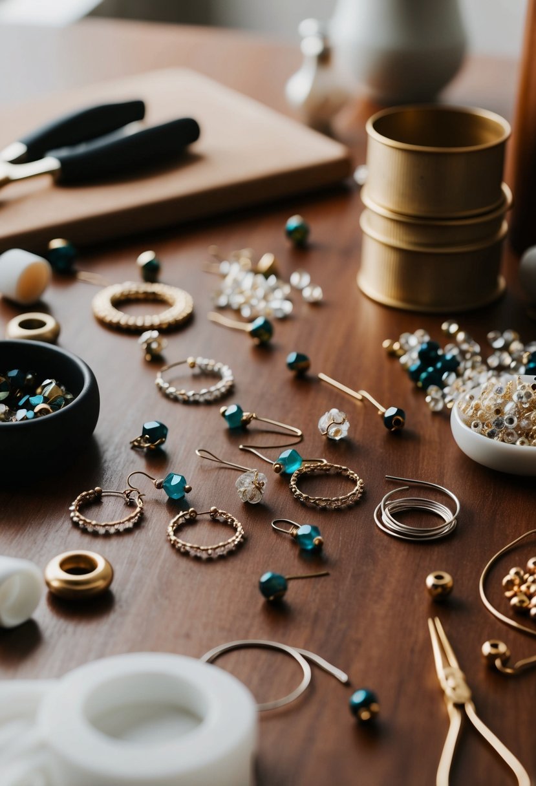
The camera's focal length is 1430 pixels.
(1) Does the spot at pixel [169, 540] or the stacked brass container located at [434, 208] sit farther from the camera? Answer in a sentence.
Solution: I think the stacked brass container located at [434, 208].
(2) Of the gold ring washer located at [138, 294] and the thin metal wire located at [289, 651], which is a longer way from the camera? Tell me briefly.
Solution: Probably the gold ring washer.
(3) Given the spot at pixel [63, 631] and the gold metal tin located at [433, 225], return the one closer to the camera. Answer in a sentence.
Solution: That's the spot at pixel [63, 631].
